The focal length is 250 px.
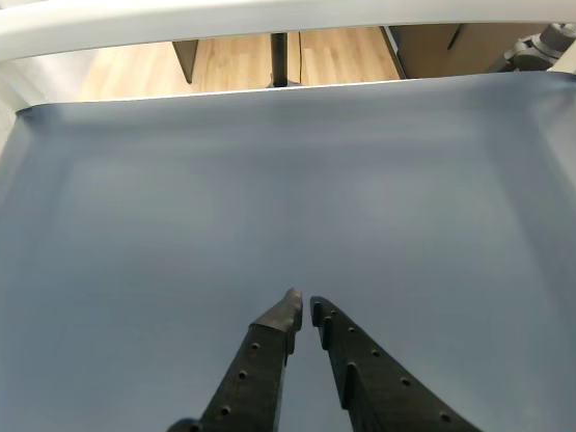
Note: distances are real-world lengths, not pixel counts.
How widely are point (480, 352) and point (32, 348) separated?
30.8cm

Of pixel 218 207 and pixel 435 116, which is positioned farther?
pixel 435 116

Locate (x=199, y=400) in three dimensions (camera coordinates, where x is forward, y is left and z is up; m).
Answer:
(0.157, 0.057, -0.119)

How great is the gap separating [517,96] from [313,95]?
19.6 centimetres

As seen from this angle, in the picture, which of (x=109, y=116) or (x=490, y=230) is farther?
(x=109, y=116)

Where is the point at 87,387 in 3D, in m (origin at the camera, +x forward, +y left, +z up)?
(0.156, 0.135, -0.116)

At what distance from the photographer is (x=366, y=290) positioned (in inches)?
7.44

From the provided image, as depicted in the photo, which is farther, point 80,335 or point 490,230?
point 490,230

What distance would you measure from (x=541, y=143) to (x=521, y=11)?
0.362ft

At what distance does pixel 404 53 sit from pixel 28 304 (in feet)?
5.771

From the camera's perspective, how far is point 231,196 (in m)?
0.221

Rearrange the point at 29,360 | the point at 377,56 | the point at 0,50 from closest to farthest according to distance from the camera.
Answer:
the point at 29,360
the point at 0,50
the point at 377,56

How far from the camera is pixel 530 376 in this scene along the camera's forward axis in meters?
0.169

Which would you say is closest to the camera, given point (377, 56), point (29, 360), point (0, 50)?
point (29, 360)

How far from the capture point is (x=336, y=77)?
1.390m

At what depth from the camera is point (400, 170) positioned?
0.232 metres

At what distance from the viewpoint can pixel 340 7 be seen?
214 mm

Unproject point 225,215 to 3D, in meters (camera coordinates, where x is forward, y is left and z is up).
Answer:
(0.213, 0.053, 0.000)

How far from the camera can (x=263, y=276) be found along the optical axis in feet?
0.629

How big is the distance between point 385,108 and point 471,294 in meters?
0.179

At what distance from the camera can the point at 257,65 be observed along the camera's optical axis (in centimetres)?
143.3

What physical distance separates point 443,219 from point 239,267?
16.5cm

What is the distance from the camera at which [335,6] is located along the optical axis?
0.700 feet
